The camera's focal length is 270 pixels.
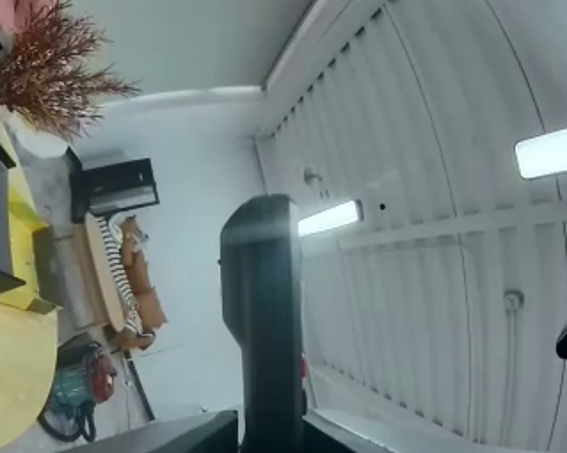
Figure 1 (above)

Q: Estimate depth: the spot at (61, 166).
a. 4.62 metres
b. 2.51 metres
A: b
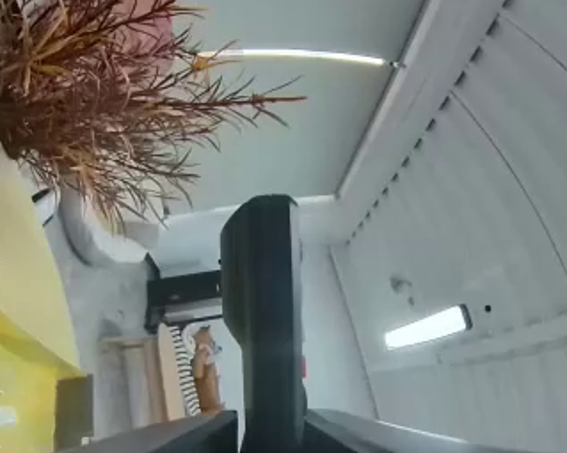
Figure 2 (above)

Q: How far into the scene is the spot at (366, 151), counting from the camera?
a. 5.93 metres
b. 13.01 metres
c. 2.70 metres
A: c
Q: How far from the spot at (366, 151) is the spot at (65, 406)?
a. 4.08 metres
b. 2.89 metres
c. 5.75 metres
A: b
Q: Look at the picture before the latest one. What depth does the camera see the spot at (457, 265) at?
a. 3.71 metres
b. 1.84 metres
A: b
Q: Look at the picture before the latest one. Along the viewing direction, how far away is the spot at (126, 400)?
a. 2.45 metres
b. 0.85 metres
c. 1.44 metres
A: a
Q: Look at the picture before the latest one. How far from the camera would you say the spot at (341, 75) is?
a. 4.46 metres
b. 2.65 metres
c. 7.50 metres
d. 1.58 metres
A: b
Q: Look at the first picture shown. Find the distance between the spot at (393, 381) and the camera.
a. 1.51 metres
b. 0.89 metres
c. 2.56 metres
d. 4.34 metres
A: c
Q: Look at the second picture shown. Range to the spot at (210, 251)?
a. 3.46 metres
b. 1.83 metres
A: a
